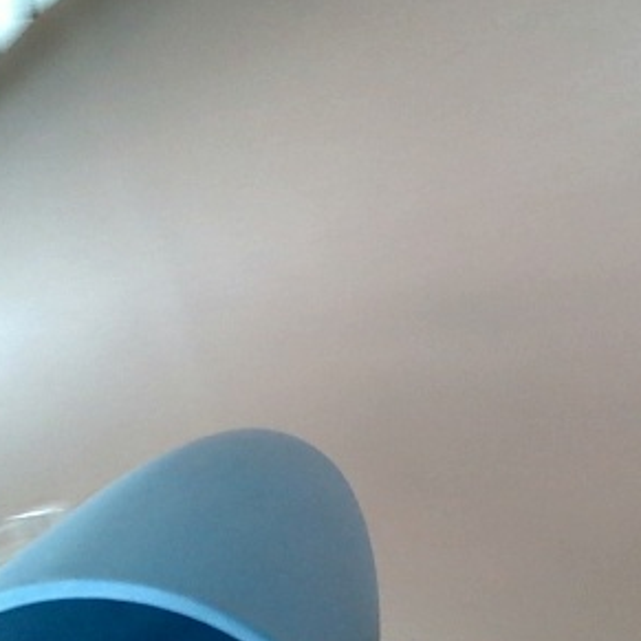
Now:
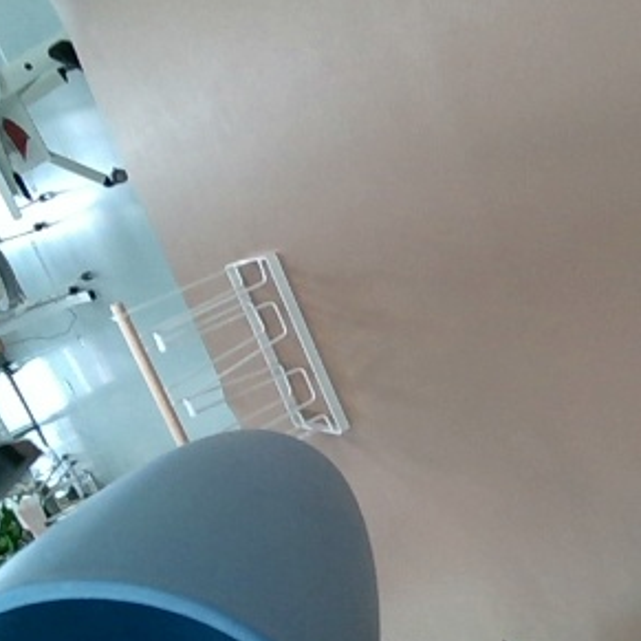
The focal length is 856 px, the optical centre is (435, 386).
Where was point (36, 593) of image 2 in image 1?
on the gripper
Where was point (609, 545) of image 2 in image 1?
out of view
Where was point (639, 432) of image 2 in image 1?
out of view
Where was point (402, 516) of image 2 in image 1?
out of view
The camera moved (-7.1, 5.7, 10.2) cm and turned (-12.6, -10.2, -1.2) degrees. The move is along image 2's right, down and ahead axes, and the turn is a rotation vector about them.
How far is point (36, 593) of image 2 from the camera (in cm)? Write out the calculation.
Match in image 1: it moves with the camera, so can't triangulate
Depth by eye ≈ 11.0 cm
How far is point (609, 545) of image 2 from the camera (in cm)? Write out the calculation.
Match in image 1: out of view, so can't triangulate
Depth by eye ≈ 72.0 cm
